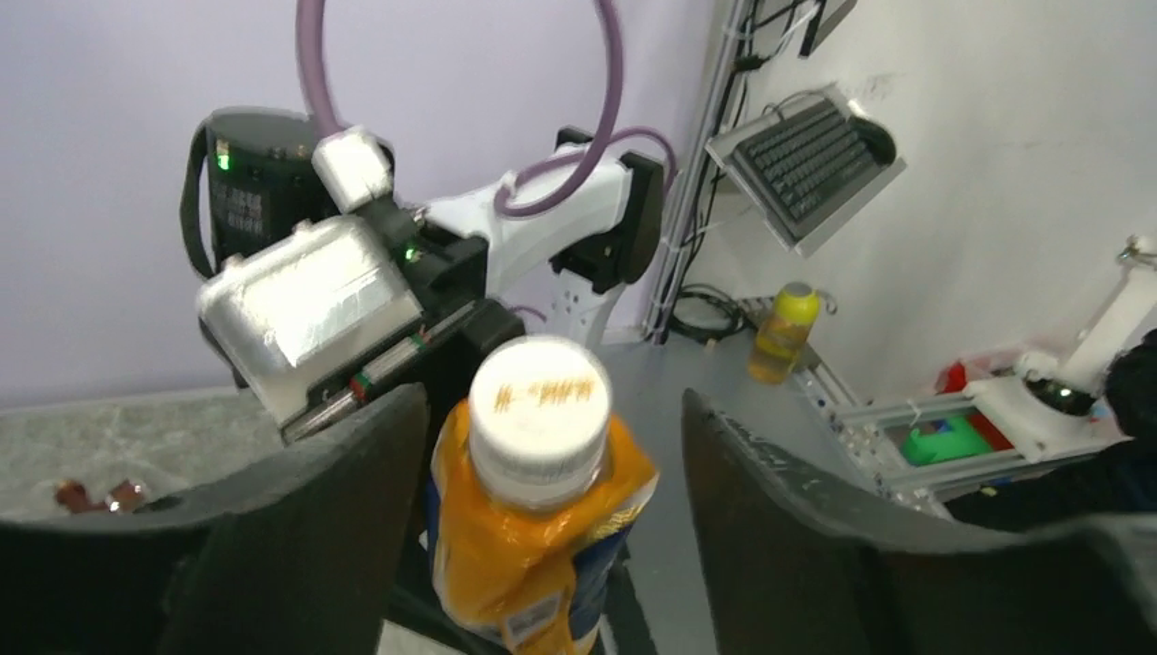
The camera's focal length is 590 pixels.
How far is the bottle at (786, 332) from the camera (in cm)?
91.6
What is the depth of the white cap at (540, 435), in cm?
12.8
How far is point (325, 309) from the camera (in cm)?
14.9
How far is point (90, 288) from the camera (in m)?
0.72
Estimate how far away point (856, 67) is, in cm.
105.4
